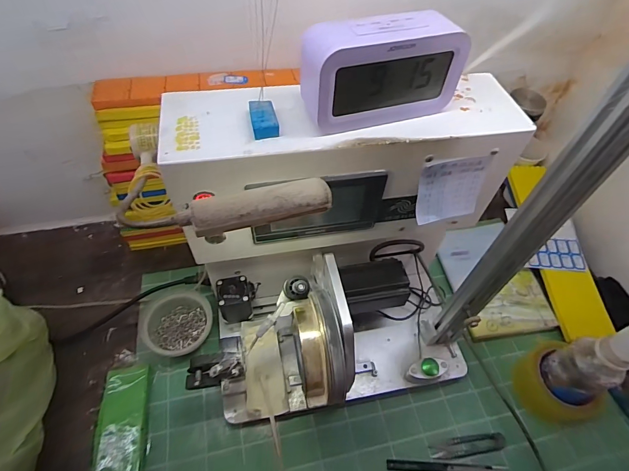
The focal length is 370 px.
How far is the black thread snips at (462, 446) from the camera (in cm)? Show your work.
Opposite edges: (430, 452), (505, 439)
Real size ≈ 10.3 cm
Size in the image = √((505 - 430)² + (452 - 439)²) = 76 px
Depth = focal length · real size / size in the image = 370 · 10.3 / 76 = 50.1 cm
